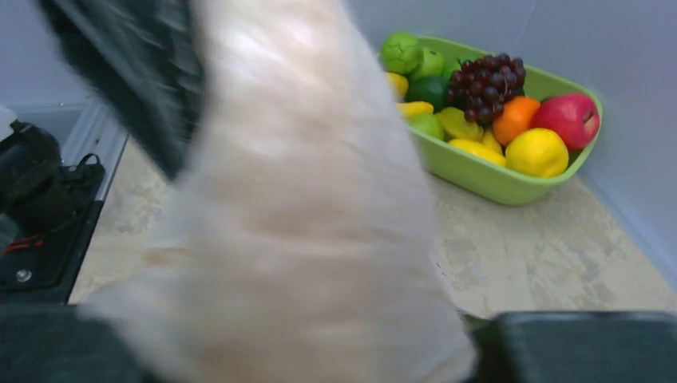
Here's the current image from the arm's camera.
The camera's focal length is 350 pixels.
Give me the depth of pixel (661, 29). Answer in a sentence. Relative to the camera, pixel (661, 29) sits at a depth of 17 inches.
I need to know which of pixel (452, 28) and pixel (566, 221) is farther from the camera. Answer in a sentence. In this photo, of pixel (452, 28) and pixel (566, 221), the more distant one is pixel (452, 28).
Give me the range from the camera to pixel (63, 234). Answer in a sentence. From the lens, pixel (63, 234) is about 17 inches away.
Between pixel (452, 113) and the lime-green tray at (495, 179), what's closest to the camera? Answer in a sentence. Pixel (452, 113) and the lime-green tray at (495, 179) differ in depth, and the closer of them is the lime-green tray at (495, 179).
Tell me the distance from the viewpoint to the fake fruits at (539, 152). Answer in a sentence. The estimated depth of the fake fruits at (539, 152) from the camera is 16 inches.
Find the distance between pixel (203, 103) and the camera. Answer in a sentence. Pixel (203, 103) sits 2 inches from the camera.
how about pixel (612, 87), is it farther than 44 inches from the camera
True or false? False.
